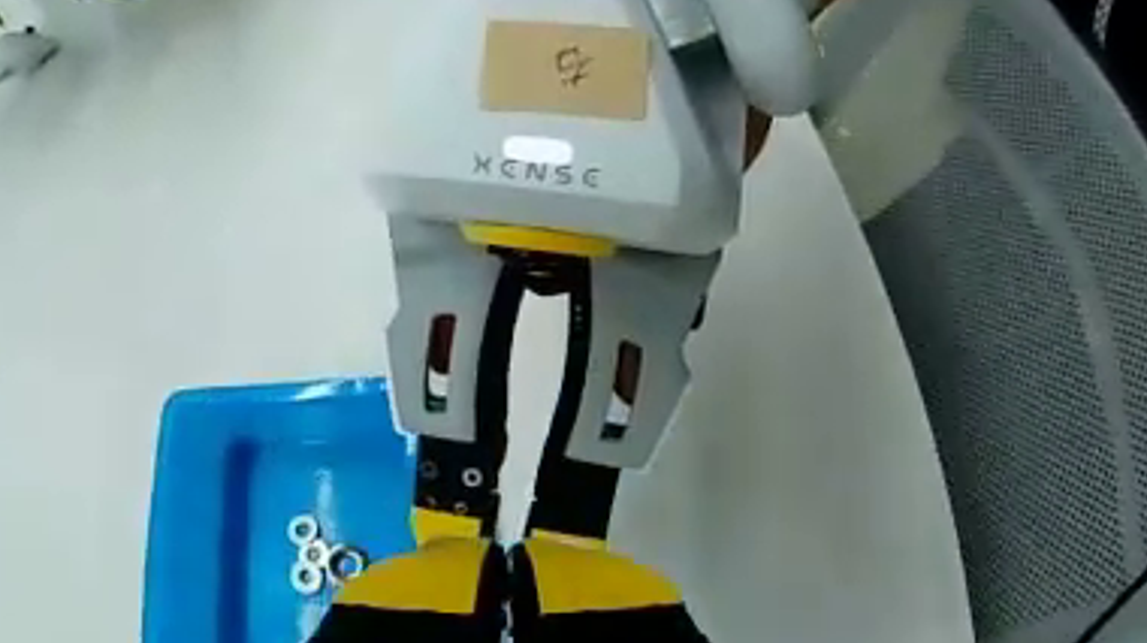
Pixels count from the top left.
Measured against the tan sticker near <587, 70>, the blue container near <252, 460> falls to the left in the image.
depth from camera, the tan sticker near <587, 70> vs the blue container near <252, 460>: closer
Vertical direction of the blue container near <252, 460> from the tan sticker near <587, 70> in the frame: down
